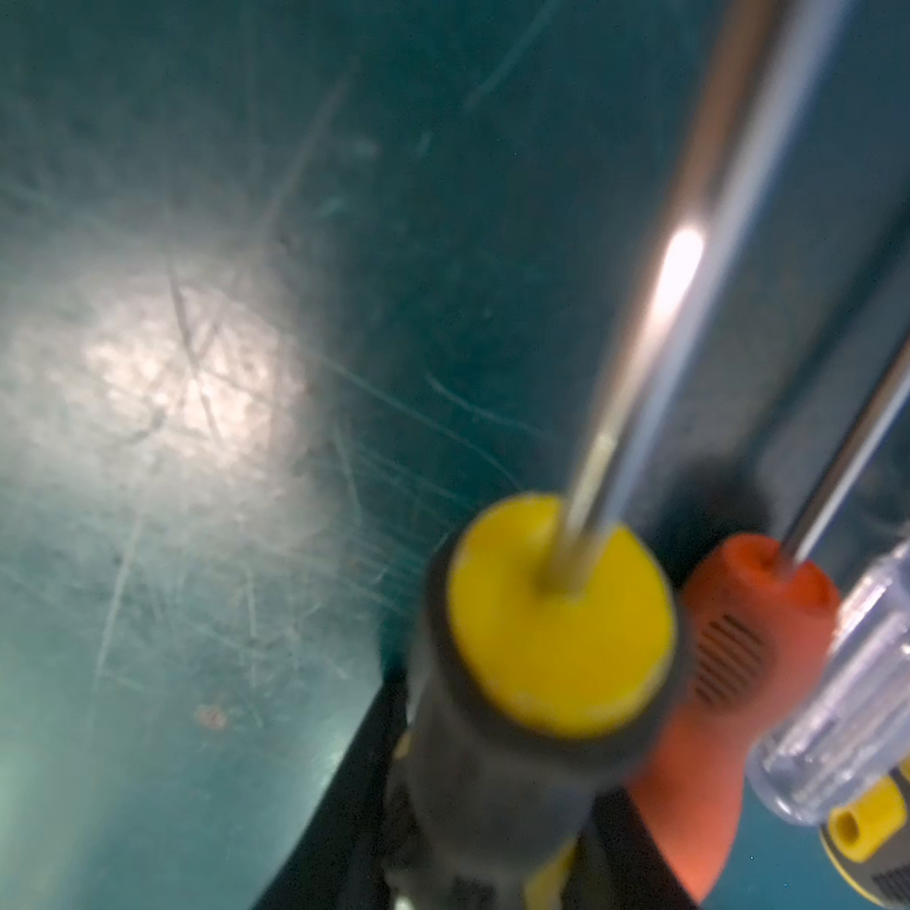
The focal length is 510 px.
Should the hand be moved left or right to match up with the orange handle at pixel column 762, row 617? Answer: From what I can see, right.
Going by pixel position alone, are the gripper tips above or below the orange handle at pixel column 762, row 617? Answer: In the image, the gripper tips are below the orange handle at pixel column 762, row 617.
